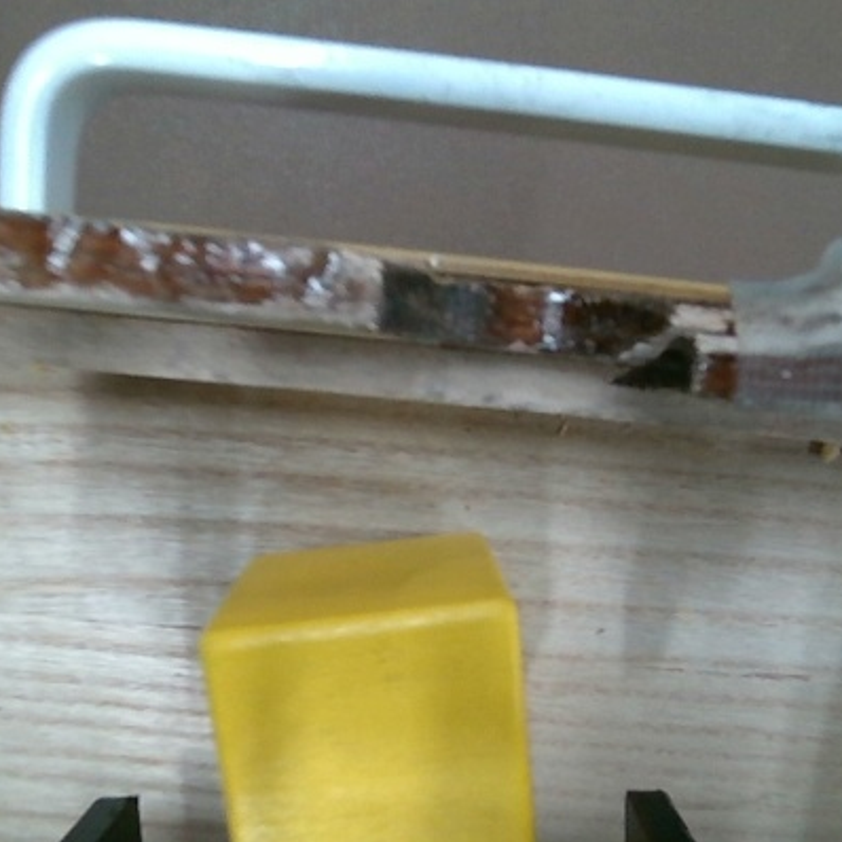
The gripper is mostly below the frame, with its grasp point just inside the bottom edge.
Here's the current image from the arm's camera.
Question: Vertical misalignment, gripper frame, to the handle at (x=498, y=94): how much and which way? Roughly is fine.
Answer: Target offset 13 centimeters up.

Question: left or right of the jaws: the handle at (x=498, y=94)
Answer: I'm going with right.

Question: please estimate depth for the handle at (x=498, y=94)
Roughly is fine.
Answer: Maybe 12 centimeters.

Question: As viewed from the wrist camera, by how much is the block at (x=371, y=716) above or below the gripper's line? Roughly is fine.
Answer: Around 3 centimeters up, I think.

